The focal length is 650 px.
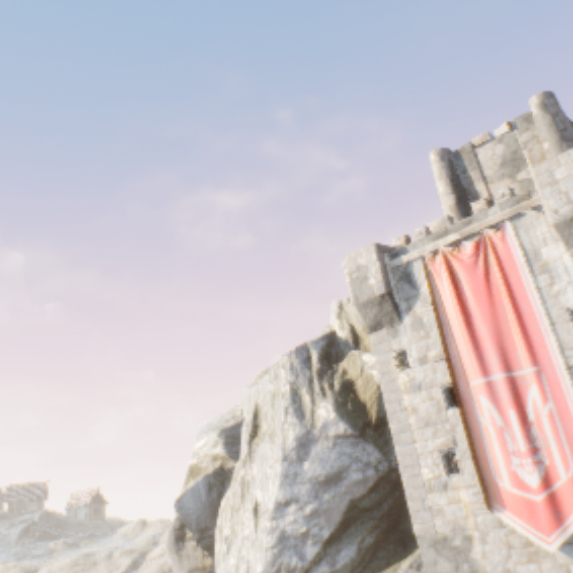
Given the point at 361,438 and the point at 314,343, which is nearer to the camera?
the point at 361,438

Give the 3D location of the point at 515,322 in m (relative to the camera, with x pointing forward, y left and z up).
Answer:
(20.60, -6.68, -0.86)

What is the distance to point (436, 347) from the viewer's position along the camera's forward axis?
22.6 meters

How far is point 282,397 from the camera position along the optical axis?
92.8 ft

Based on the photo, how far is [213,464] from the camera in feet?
113

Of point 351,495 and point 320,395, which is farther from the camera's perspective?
point 320,395

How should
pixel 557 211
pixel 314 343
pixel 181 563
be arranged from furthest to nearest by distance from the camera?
pixel 181 563 → pixel 314 343 → pixel 557 211

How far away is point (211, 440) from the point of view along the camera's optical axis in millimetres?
34693

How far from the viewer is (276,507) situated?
2627cm

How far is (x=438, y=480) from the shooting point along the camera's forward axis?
871 inches

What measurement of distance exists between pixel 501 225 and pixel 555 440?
20.7 feet

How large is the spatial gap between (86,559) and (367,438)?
174 feet

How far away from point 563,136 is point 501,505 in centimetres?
1347

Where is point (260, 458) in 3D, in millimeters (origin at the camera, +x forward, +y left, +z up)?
(28988, 1311, -6964)

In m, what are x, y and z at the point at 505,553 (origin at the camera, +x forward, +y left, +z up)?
(20.52, -5.97, -7.23)

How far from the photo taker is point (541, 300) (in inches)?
800

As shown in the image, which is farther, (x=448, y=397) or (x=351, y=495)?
(x=351, y=495)

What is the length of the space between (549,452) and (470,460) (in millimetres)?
2480

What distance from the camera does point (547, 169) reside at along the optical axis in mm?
19957

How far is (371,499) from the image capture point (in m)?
25.4

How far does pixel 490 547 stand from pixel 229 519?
12.9 m

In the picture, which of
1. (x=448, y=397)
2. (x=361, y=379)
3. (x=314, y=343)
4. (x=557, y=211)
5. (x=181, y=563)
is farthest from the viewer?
(x=181, y=563)

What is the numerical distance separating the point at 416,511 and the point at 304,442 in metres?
5.39
